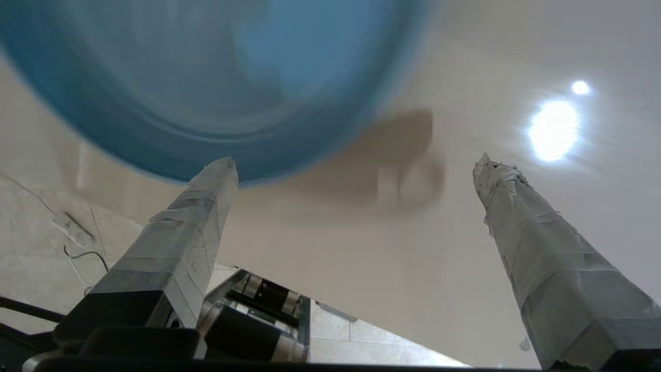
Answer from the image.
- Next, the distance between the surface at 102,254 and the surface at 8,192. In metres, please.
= 0.48
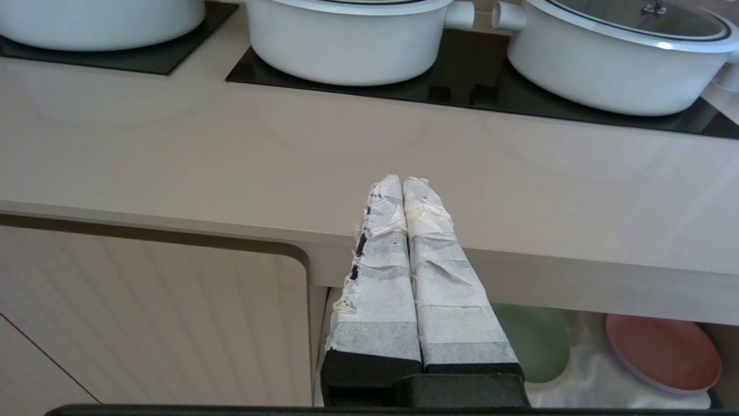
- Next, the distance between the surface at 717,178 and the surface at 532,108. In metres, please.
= 0.25
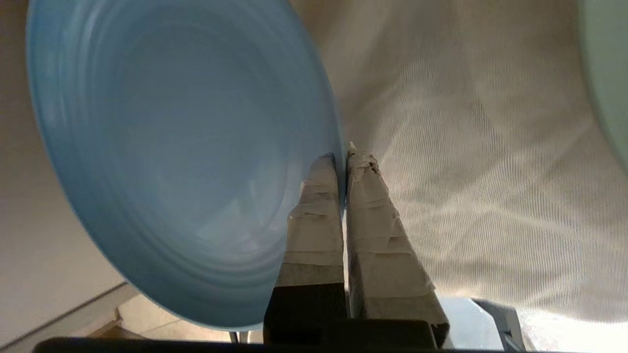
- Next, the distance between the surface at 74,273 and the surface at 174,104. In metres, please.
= 0.15
